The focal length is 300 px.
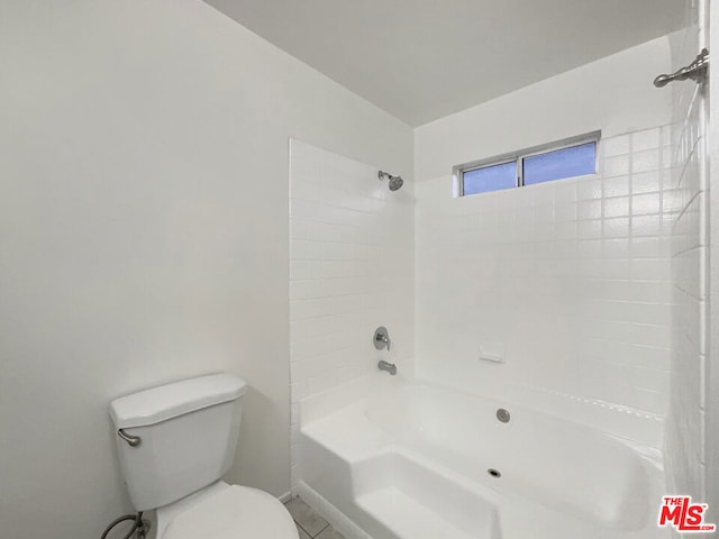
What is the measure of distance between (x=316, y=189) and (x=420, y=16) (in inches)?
37.9

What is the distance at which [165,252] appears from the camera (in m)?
1.23

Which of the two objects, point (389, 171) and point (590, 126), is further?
point (389, 171)

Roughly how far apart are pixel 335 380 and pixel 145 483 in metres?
1.02

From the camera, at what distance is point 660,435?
4.89 ft

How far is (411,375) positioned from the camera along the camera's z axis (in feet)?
7.93

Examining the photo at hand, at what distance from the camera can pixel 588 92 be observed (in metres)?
1.71

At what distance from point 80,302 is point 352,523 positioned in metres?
1.44

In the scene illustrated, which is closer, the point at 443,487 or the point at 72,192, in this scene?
the point at 72,192

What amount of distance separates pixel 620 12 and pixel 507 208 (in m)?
1.01

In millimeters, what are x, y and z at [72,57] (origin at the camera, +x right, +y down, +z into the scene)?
(-981, -724, 1034)

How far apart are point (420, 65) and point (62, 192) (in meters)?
1.78

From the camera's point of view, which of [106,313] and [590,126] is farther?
[590,126]

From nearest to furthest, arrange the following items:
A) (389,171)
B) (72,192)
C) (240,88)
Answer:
(72,192) → (240,88) → (389,171)

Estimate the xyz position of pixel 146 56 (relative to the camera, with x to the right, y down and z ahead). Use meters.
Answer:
(-0.83, -0.83, 1.18)

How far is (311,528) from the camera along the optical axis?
1.48 meters

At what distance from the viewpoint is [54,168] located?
1.00 meters

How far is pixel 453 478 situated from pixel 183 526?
3.23 feet

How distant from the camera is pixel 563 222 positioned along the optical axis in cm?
179

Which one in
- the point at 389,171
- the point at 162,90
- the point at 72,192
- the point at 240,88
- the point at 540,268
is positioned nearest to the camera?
the point at 72,192

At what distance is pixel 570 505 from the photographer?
5.03 ft

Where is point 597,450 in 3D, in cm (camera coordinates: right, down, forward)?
(122, 93, 155)

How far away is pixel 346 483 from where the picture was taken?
4.57 feet
